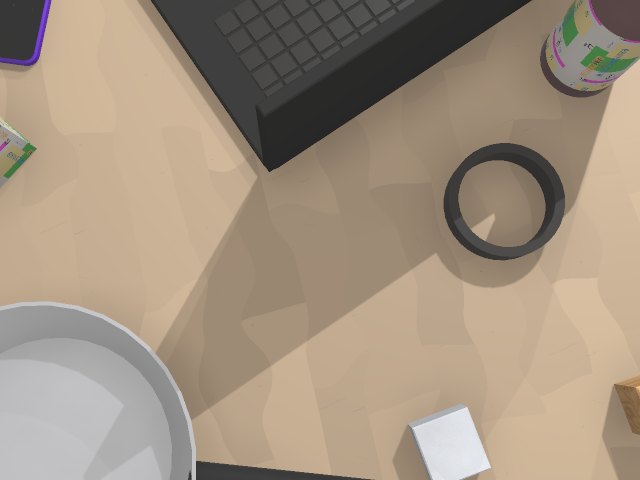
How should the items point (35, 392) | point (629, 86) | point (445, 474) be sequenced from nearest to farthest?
point (445, 474) → point (35, 392) → point (629, 86)

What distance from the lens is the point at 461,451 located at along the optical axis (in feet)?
1.62

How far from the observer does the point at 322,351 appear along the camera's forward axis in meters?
0.53

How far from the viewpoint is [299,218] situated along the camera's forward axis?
0.55 meters

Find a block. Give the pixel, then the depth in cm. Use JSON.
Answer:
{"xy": [449, 444], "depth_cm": 49.5}

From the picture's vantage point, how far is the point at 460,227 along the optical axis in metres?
0.52

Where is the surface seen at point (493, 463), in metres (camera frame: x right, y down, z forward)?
(0.135, 0.174, 0.519)

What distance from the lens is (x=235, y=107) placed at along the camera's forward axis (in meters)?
0.55

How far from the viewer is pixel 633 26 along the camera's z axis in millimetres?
438

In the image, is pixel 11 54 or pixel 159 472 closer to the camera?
pixel 159 472

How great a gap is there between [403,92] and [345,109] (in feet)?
0.32

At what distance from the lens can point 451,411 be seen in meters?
0.51

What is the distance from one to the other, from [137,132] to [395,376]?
0.29 meters

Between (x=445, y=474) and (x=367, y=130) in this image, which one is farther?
(x=367, y=130)

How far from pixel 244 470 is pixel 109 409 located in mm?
125

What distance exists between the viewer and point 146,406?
0.52 metres

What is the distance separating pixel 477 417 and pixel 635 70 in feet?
1.05

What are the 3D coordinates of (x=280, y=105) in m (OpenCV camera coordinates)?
(-0.020, -0.069, 0.343)
